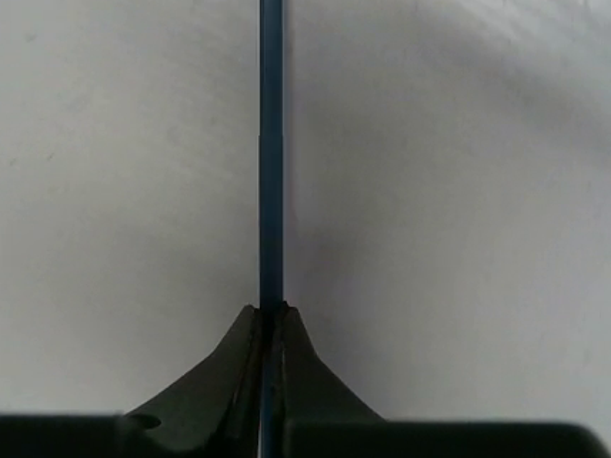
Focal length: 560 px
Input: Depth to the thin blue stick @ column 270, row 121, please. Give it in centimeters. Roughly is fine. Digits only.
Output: 14
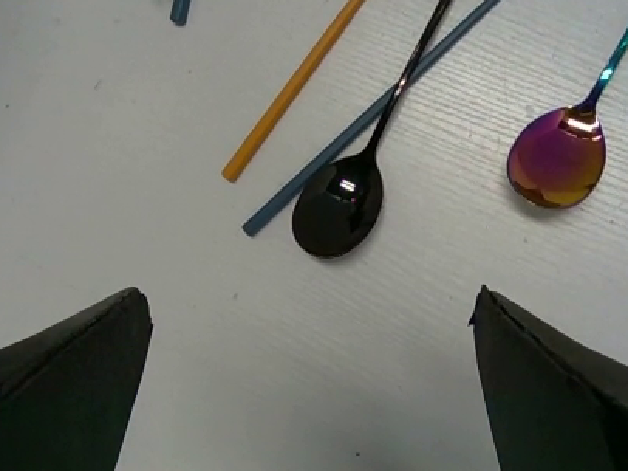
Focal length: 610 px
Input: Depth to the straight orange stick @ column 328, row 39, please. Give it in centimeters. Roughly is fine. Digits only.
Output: 30
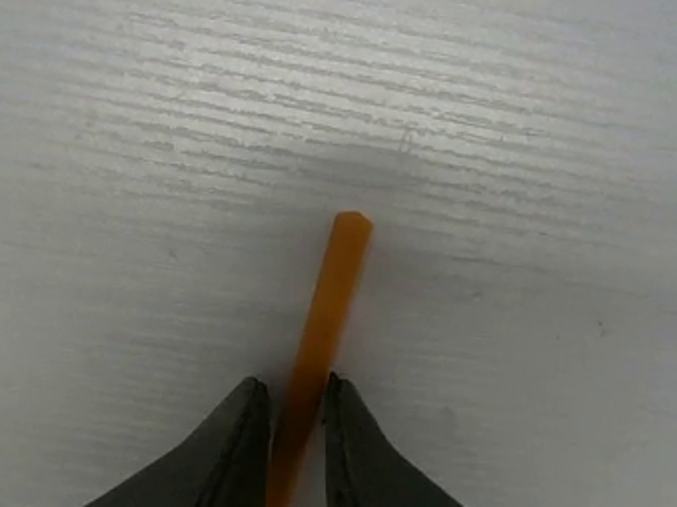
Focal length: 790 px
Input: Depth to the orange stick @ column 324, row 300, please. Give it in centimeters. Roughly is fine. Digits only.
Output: 15
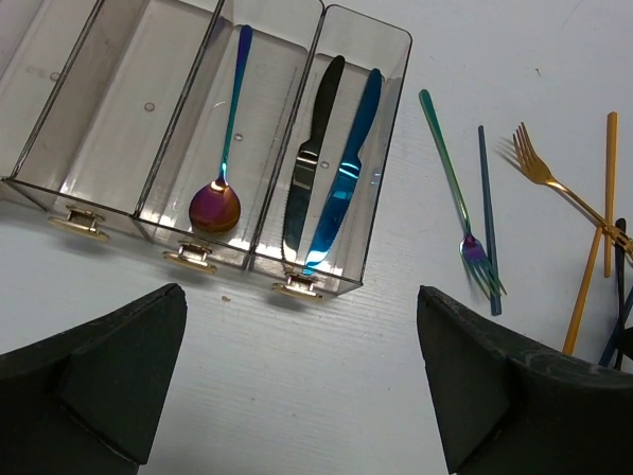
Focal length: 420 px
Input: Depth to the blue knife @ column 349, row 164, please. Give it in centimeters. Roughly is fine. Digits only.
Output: 38
